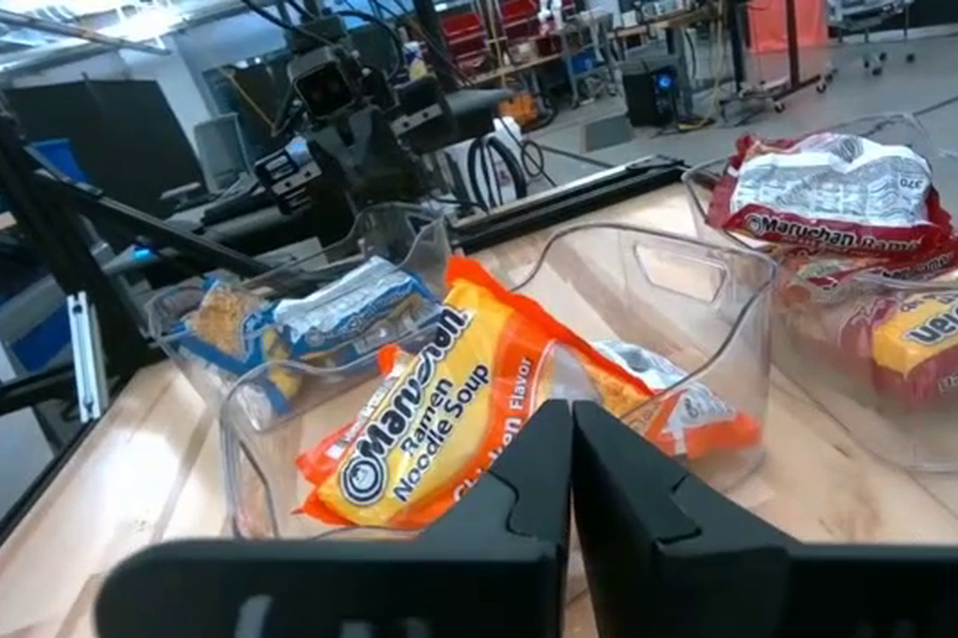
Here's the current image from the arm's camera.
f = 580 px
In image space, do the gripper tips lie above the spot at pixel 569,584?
Yes.
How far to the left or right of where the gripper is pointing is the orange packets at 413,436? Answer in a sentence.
My estimate is 51mm left.
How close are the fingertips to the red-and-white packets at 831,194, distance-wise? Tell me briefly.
Looks like 346mm.
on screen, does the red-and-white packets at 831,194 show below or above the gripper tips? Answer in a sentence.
In the image, the red-and-white packets at 831,194 is above the gripper tips.
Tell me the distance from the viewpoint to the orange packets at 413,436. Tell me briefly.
Roughly 254mm from the viewpoint.
